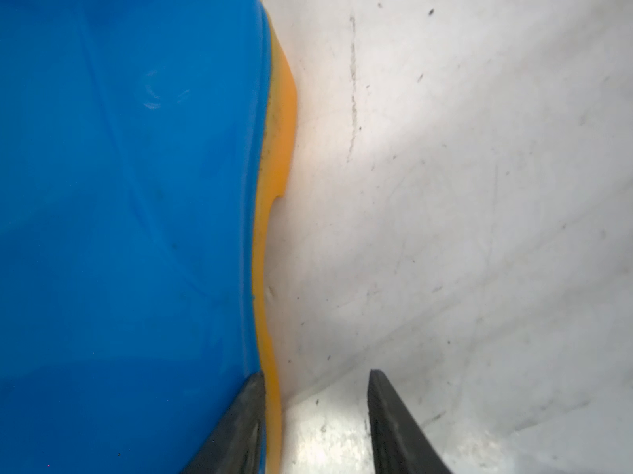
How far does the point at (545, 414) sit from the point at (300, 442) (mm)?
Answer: roughly 92 millimetres
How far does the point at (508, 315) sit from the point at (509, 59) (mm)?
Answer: roughly 90 millimetres
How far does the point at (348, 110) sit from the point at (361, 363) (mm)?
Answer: roughly 100 millimetres
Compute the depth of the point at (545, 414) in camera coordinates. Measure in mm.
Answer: roughly 92 millimetres
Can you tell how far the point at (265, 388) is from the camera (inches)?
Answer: roughly 4.0 inches
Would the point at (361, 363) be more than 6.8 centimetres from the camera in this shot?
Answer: yes
